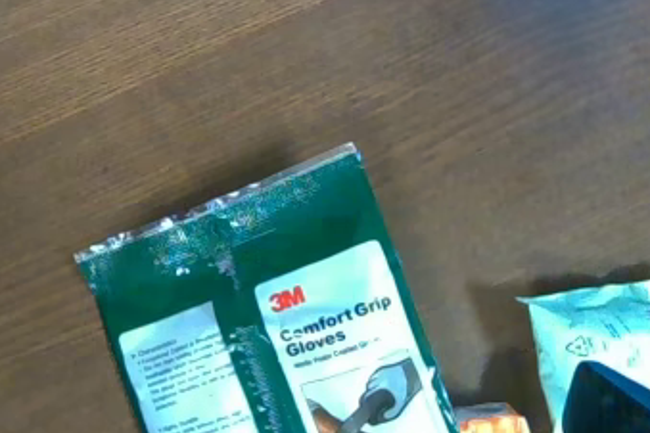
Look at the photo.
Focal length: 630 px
**Give me the fingertip distance to the glove packet at pixel 284,387. Answer in mm. Digits only.**
185

